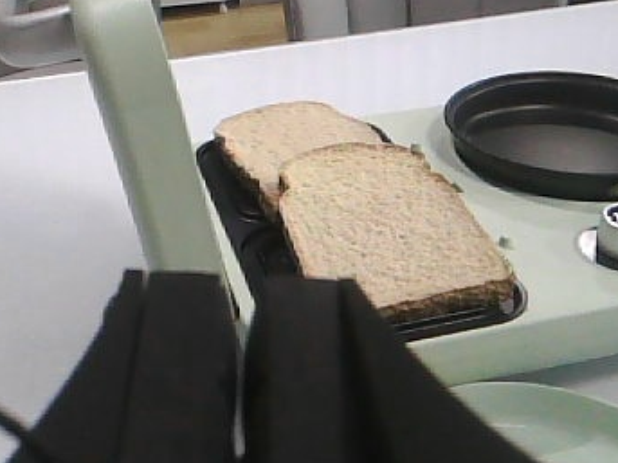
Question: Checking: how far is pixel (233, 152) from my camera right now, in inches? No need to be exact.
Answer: Maybe 23 in.

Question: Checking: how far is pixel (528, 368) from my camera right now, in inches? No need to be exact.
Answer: Maybe 19 in.

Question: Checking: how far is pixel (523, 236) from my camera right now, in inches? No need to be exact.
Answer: Maybe 20 in.

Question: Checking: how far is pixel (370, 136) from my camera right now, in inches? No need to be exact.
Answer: Maybe 23 in.

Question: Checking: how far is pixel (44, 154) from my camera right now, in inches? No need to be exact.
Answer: Maybe 29 in.

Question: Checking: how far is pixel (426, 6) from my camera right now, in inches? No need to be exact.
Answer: Maybe 58 in.

